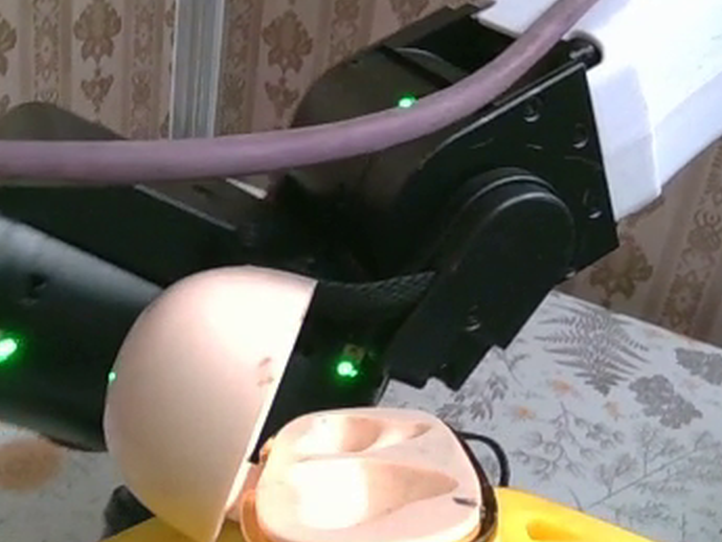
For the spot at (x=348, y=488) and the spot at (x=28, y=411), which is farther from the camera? The spot at (x=28, y=411)
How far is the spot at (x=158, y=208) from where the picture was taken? Approx. 17.8 centimetres
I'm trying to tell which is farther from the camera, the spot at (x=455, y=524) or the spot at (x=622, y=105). The spot at (x=622, y=105)
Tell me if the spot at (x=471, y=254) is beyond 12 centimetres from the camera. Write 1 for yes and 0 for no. 1
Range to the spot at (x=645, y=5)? Approx. 20.7 centimetres
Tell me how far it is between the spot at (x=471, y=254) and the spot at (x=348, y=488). Approx. 12.0 centimetres
